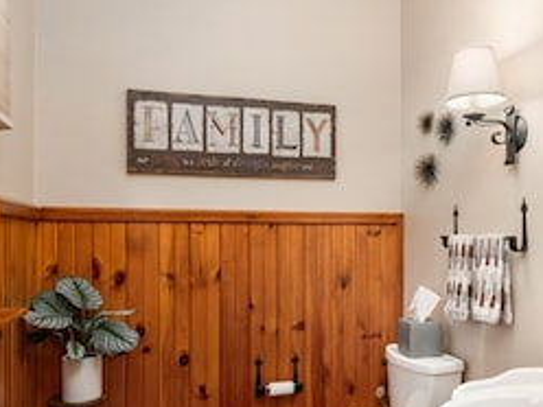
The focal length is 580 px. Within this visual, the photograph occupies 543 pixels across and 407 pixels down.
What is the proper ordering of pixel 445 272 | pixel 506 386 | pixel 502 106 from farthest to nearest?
1. pixel 445 272
2. pixel 502 106
3. pixel 506 386

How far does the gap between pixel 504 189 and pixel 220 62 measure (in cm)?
148

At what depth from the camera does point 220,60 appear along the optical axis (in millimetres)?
2868

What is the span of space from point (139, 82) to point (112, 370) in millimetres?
1304

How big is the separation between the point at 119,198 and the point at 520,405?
6.24 ft

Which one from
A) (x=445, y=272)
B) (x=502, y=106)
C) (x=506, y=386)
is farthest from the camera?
(x=445, y=272)

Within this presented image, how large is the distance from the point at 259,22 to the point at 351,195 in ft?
3.13

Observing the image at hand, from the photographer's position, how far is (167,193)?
110 inches

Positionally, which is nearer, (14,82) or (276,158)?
(14,82)

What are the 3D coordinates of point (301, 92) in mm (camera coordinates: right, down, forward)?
(168, -543, 2939)

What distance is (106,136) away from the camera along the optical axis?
2754mm

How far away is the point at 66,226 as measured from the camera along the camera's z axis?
105 inches

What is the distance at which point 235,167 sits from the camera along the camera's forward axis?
9.29ft

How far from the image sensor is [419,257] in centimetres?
279

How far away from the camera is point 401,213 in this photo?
300 cm

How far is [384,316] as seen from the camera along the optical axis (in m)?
2.92

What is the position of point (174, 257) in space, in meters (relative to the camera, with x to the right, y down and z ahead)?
(-0.43, 0.25, 2.75)

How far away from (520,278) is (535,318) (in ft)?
0.51

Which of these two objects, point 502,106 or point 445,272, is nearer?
point 502,106

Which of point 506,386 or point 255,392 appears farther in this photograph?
point 255,392

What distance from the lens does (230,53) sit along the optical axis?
9.45 ft

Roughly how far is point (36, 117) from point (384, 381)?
2036 millimetres

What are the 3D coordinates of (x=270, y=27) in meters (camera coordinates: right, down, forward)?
(0.02, -0.85, 2.93)
